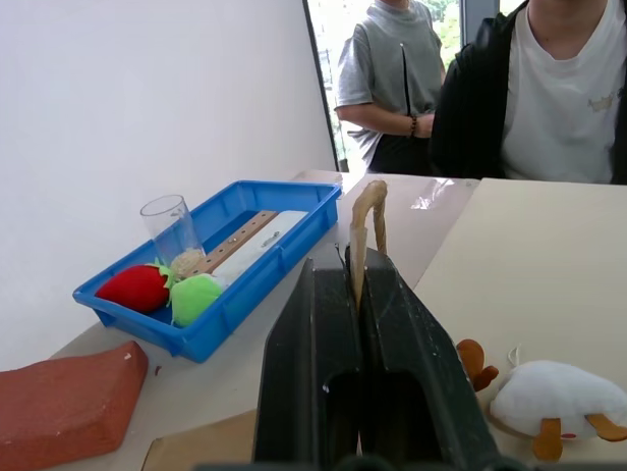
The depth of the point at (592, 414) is 0.276 m.
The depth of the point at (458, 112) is 0.904 m.
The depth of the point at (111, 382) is 0.403 m.
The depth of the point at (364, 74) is 1.405 m.
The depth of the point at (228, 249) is 0.607 m.
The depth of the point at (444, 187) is 0.724 m.
